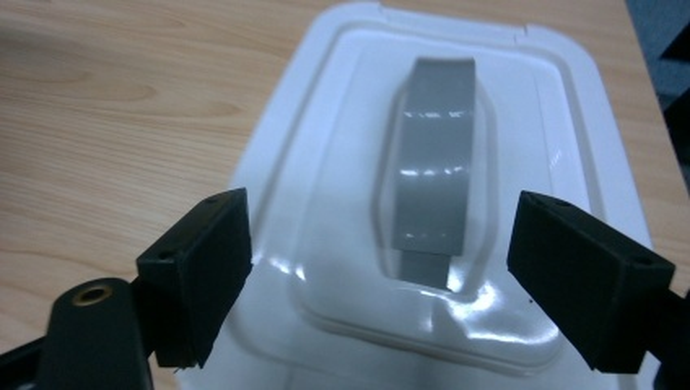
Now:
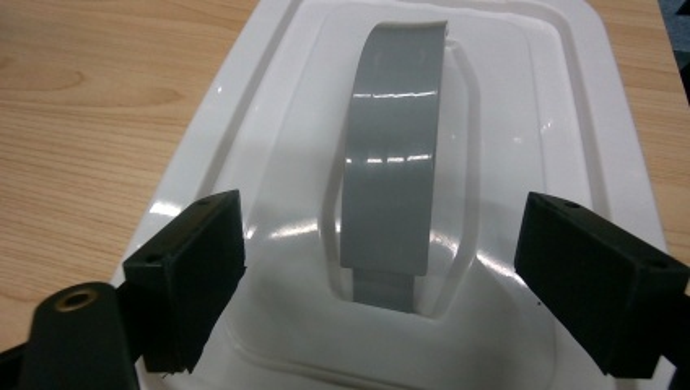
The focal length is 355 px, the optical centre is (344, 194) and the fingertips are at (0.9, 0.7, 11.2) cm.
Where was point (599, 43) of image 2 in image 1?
[593, 81]
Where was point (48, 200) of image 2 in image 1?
[128, 192]
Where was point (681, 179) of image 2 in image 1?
[665, 195]
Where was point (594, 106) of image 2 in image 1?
[591, 133]
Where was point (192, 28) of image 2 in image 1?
[246, 53]
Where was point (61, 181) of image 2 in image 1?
[138, 176]
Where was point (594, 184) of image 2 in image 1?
[593, 196]
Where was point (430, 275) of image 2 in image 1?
[462, 259]
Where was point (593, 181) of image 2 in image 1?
[591, 194]
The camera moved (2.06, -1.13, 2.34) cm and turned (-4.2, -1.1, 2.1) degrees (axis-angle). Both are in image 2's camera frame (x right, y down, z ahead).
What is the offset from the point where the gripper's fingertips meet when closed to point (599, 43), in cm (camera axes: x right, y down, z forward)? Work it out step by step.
Same point in image 1: (593, 81)
Lens distortion: small
With the camera's turn undone = (593, 81) rotated by (4.2, 1.1, -2.1) degrees = (605, 40)
Disparity in x = 605 - 599 = 6 px, too small to triangulate
Depth by eye: about 17.6 cm
Right of the camera: about 12.8 cm
Down from the camera: about -7.6 cm
From the fingertips = (right, down, depth) - fingertips = (12.8, -7.6, 17.6) - (0.9, 0.7, 11.2) = (11.9, -8.3, 6.4) cm
Between the fingers? no
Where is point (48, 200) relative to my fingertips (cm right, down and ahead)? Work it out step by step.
Same point in image 1: (128, 192)
Lens distortion: small
With the camera's turn undone = (128, 192) rotated by (4.2, 1.1, -2.1) degrees = (136, 174)
Disparity in x = 136 - 48 = 88 px
Pixels from centre = 136 - 344 = -208 px
Depth = (focal length * move right - pixels from centre * move ahead) / disparity = (355 * 2.06 - (-208) * 2.34) / 88 = (731.3 - (-486.72)) / 88 = 1218.02 / 88 = 13.8 cm
Right of the camera = (x - centre x) * depth / focal length = (48 - 344) * 13.8 / 355 = -11.5 cm
Down from the camera = (y - centre y) * depth / focal length = (200 - 194) * 13.8 / 355 = 0.2 cm
From the fingertips = (right, down, depth) - fingertips = (-11.5, 0.2, 13.8) - (0.9, 0.7, 11.2) = (-12.4, -0.5, 2.6) cm
Between the fingers? no
